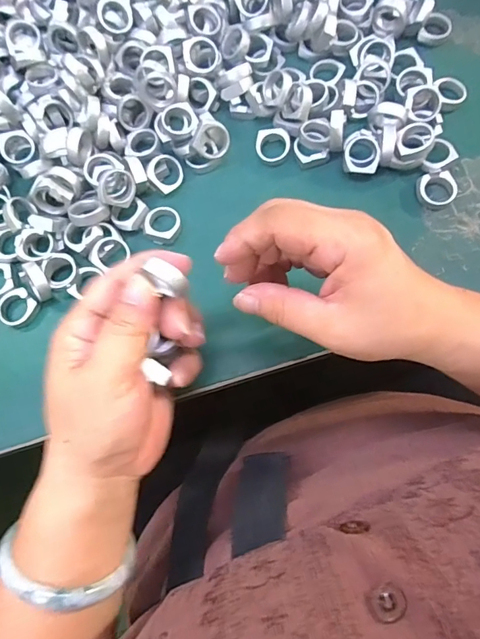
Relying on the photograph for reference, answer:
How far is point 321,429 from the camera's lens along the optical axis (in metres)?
0.340

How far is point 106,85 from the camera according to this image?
1.066ft

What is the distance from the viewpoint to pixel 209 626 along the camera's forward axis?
0.176m

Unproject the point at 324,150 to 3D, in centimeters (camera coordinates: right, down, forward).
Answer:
(6.1, -12.3, 32.1)

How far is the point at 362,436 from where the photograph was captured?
31.1 centimetres

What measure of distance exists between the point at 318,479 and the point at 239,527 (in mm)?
59

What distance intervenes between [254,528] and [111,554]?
7.9 centimetres

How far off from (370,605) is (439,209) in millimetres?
256

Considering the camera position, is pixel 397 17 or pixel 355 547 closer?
pixel 355 547

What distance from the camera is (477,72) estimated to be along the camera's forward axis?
33.5cm

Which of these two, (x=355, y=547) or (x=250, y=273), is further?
(x=250, y=273)

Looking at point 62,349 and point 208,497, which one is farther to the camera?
point 208,497

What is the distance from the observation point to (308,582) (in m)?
0.178

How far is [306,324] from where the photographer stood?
218 millimetres

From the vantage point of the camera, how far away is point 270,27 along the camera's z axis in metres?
0.344

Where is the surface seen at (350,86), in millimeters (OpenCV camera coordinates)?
(80, -168, 319)

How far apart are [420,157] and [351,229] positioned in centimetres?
15.7

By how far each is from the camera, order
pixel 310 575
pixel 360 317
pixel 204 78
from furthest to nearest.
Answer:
pixel 204 78 > pixel 360 317 > pixel 310 575

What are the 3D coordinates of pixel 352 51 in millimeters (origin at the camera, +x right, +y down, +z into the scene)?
(87, -208, 342)

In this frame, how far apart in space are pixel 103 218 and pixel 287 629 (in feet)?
0.874

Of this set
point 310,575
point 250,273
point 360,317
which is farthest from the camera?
point 250,273

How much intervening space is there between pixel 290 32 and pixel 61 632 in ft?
1.396

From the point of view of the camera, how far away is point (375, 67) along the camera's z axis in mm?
326
